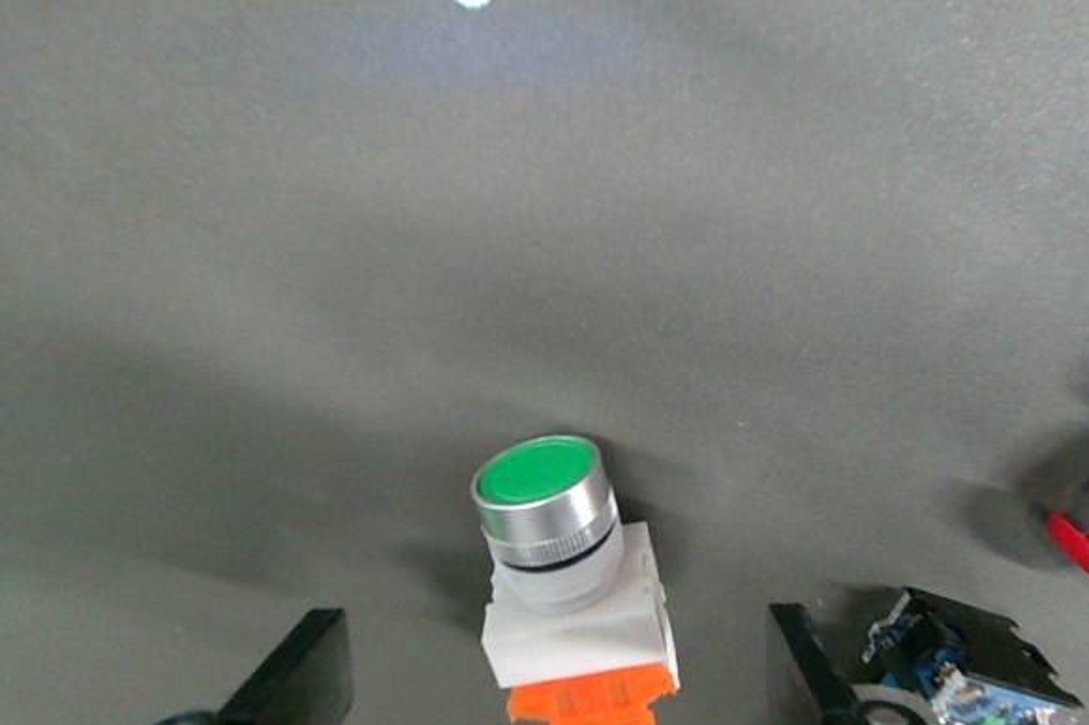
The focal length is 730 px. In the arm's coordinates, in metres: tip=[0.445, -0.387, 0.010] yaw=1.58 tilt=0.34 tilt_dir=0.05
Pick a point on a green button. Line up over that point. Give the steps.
Green button: pixel (539, 466)
Where the gripper would land: (560, 655)
Offset right in the image ~ -0.003 m
Offset up in the image ~ 0.047 m
Image right, in the arm's axes = (cos(yaw), sin(yaw)) = (cos(1.58), sin(1.58)) = (-0.009, 1.000)
Image up, in the arm's axes = (-sin(yaw), cos(yaw)) = (-1.000, -0.009)
Move = offset right * image right + offset up * image up = -0.003 * (-0.009, 1.000) + 0.047 * (-1.000, -0.009) = (-0.047, -0.003) m
New position = tip + move = (0.445, -0.387) + (-0.047, -0.003) = (0.398, -0.390) m
Length of the move = sqrt((-0.047)**2 + (-0.003)**2) = 0.047 m
Lined up to begin with (within 0.02 m)? 0.047 >= 0.02, so no
